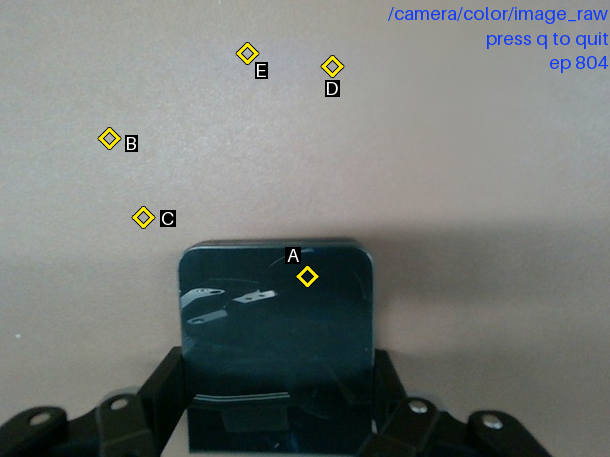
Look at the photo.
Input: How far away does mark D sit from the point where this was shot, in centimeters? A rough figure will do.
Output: about 14 cm
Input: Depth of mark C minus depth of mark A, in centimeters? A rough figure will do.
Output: about 2 cm
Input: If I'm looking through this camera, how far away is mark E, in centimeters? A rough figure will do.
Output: about 14 cm
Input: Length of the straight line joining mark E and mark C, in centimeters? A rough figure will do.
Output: about 8 cm
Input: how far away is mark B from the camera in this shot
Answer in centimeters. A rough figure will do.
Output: about 15 cm
